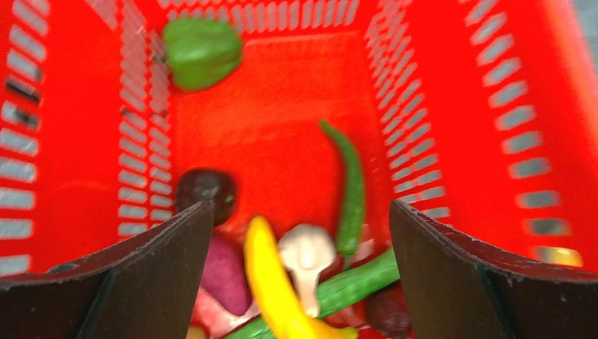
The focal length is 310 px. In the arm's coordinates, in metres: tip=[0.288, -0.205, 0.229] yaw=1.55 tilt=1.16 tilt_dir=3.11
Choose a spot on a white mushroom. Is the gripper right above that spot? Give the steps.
White mushroom: pixel (307, 250)
Spot straight below the gripper: (294, 235)
Gap right in the picture ~ 0.015 m
Gap up in the picture ~ -0.016 m
Picture right, in the arm's axes = (cos(yaw), sin(yaw)) = (cos(1.55), sin(1.55)) = (0.021, 1.000)
Picture up, in the arm's axes = (-sin(yaw), cos(yaw)) = (-1.000, 0.021)
Move = gap right * picture right + gap up * picture up = 0.015 * (0.021, 1.000) + (-0.016) * (-1.000, 0.021) = (0.016, 0.015) m
Target = tip + move = (0.288, -0.205) + (0.016, 0.015) = (0.304, -0.190) m
Length of the move = sqrt(0.016**2 + 0.015**2) = 0.022 m
Lined up (within 0.02 m)? 0.022 >= 0.02, so no
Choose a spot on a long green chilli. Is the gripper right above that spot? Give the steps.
Long green chilli: pixel (350, 187)
Spot straight below the gripper: (294, 235)
Gap right in the picture ~ 0.063 m
Gap up in the picture ~ 0.052 m
Picture right, in the arm's axes = (cos(yaw), sin(yaw)) = (cos(1.55), sin(1.55)) = (0.021, 1.000)
Picture up, in the arm's axes = (-sin(yaw), cos(yaw)) = (-1.000, 0.021)
Move = gap right * picture right + gap up * picture up = 0.063 * (0.021, 1.000) + 0.052 * (-1.000, 0.021) = (-0.051, 0.064) m
Target = tip + move = (0.288, -0.205) + (-0.051, 0.064) = (0.237, -0.141) m
Length of the move = sqrt((-0.051)**2 + 0.064**2) = 0.082 m
Lined up (within 0.02 m)? 0.082 >= 0.02, so no
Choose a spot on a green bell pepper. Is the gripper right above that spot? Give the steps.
Green bell pepper: pixel (202, 51)
Spot straight below the gripper: (294, 235)
Gap right in the picture ~ -0.103 m
Gap up in the picture ~ 0.193 m
Picture right, in the arm's axes = (cos(yaw), sin(yaw)) = (cos(1.55), sin(1.55)) = (0.021, 1.000)
Picture up, in the arm's axes = (-sin(yaw), cos(yaw)) = (-1.000, 0.021)
Move = gap right * picture right + gap up * picture up = -0.103 * (0.021, 1.000) + 0.193 * (-1.000, 0.021) = (-0.195, -0.099) m
Target = tip + move = (0.288, -0.205) + (-0.195, -0.099) = (0.093, -0.304) m
Length of the move = sqrt((-0.195)**2 + (-0.099)**2) = 0.219 m
Lined up (within 0.02 m)? 0.219 >= 0.02, so no
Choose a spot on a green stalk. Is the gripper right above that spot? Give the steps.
Green stalk: pixel (352, 283)
Spot straight below the gripper: (294, 235)
Gap right in the picture ~ 0.061 m
Gap up in the picture ~ -0.049 m
Picture right, in the arm's axes = (cos(yaw), sin(yaw)) = (cos(1.55), sin(1.55)) = (0.021, 1.000)
Picture up, in the arm's axes = (-sin(yaw), cos(yaw)) = (-1.000, 0.021)
Move = gap right * picture right + gap up * picture up = 0.061 * (0.021, 1.000) + (-0.049) * (-1.000, 0.021) = (0.050, 0.060) m
Target = tip + move = (0.288, -0.205) + (0.050, 0.060) = (0.338, -0.145) m
Length of the move = sqrt(0.050**2 + 0.060**2) = 0.078 m
Lined up (within 0.02 m)? 0.078 >= 0.02, so no
